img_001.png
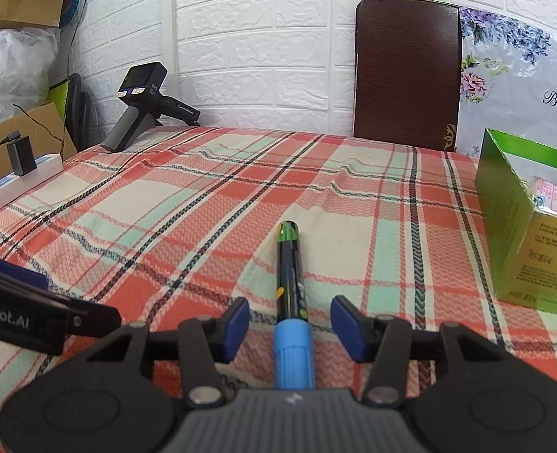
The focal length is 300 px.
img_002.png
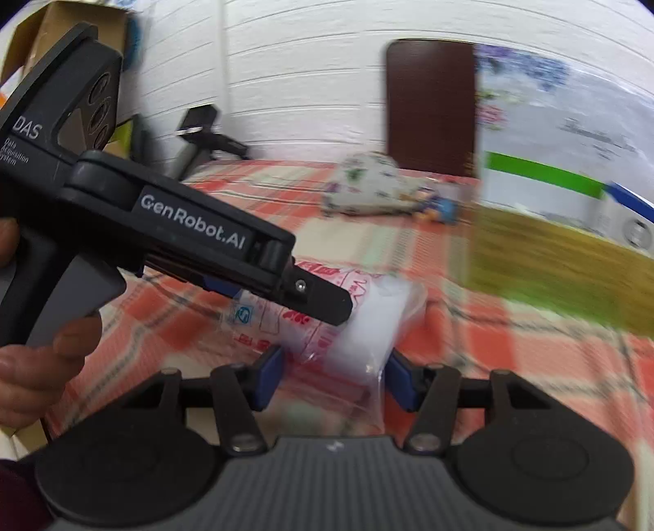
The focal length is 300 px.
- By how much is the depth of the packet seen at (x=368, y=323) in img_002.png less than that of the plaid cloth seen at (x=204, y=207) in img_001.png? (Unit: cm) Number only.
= 14.3
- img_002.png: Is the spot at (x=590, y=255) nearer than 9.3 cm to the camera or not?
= no
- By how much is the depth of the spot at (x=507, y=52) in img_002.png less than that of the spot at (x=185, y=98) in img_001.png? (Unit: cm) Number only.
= 25.2
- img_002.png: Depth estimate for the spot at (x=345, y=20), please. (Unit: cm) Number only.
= 41.6
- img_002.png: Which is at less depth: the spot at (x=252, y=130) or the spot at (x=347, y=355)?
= spot at (x=347, y=355)
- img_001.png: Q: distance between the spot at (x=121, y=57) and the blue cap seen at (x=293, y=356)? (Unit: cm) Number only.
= 77.3
